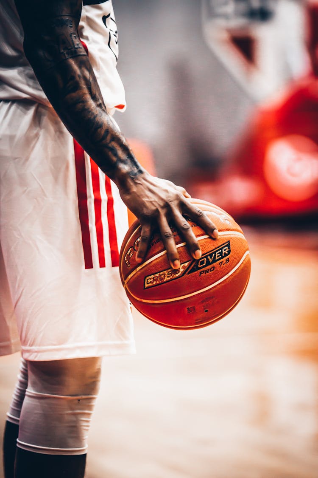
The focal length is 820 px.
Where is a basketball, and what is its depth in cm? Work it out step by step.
Pixel: (192, 276)
Opposite edges: (126, 293), (249, 254)
Apparent size = √((249 - 126)² + (293 - 254)²) = 129 px
Physical size ≈ 23.8 cm
Distance from the camera = focal length · physical size / apparent size = 820 · 23.8 / 129 = 151.3 cm
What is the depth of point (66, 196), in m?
1.50
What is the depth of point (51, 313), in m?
1.46
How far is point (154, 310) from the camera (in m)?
1.54
